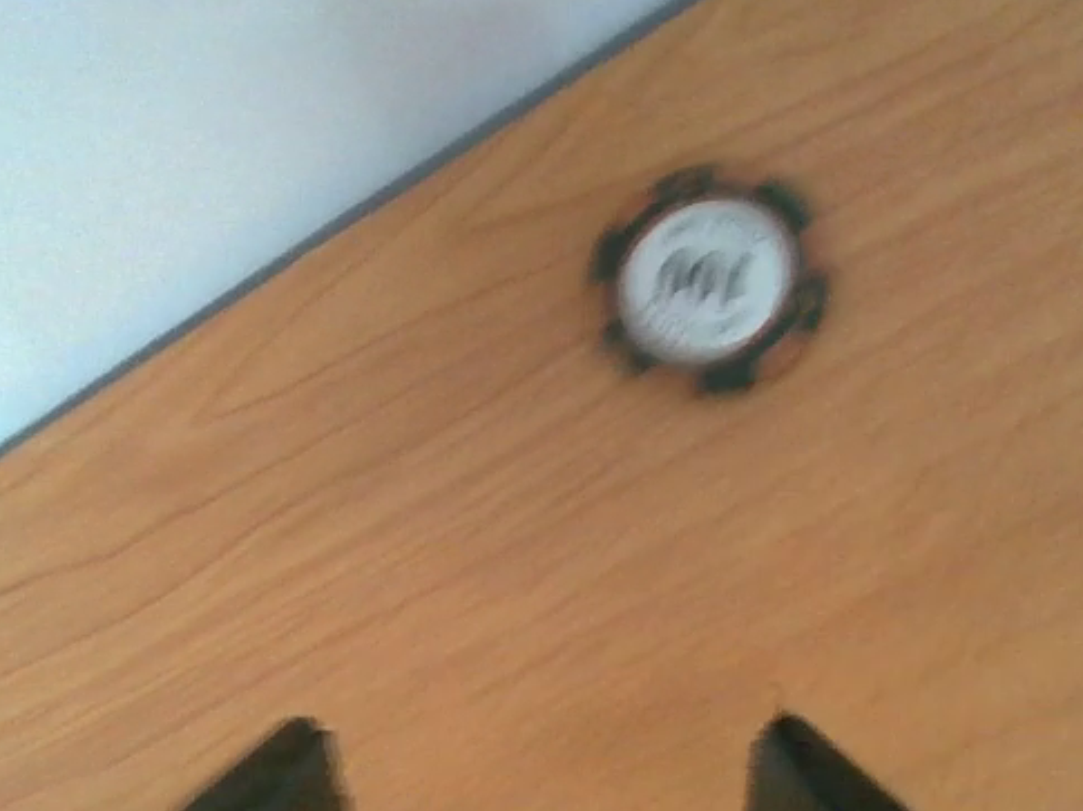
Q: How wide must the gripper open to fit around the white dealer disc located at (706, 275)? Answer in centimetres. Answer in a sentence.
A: The real width of the white dealer disc located at (706, 275) is roughly 3.0 cm.
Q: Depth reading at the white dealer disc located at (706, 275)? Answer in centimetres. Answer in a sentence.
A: The white dealer disc located at (706, 275) sits 14.3 cm from the camera.
